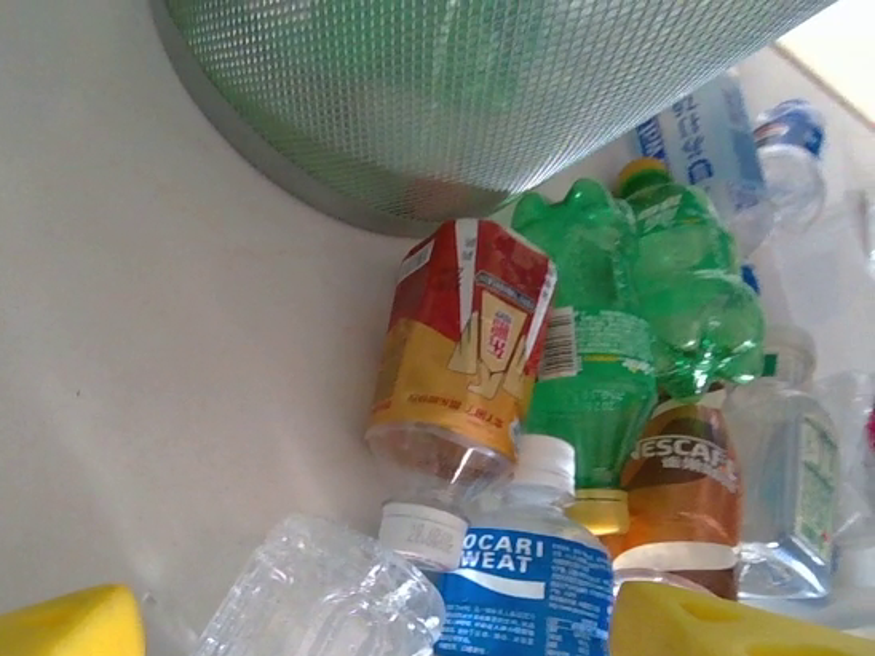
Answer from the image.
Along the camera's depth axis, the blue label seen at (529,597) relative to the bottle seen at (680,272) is closer.
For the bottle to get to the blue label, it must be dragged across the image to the left.
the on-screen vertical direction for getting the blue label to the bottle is up
